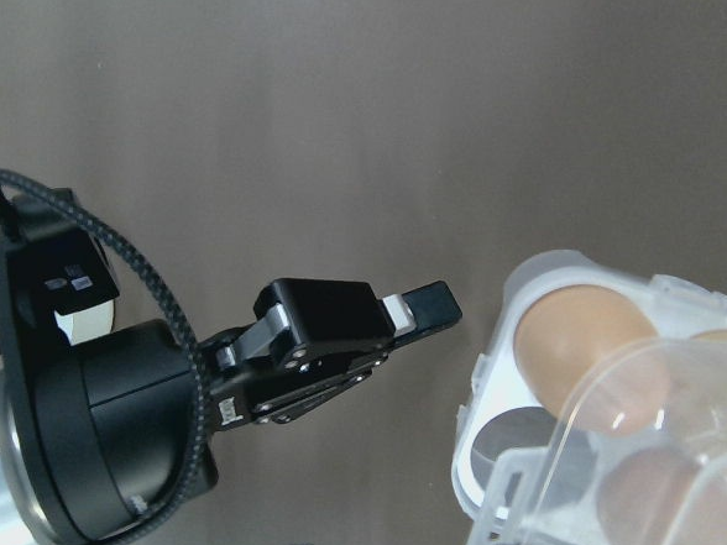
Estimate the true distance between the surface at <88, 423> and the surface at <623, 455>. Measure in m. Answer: 0.190
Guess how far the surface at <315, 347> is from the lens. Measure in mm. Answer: 208
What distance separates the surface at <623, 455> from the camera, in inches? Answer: 8.0
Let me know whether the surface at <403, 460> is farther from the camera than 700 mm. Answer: Nope
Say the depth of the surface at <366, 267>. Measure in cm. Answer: 34.2
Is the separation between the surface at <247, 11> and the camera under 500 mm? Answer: Yep
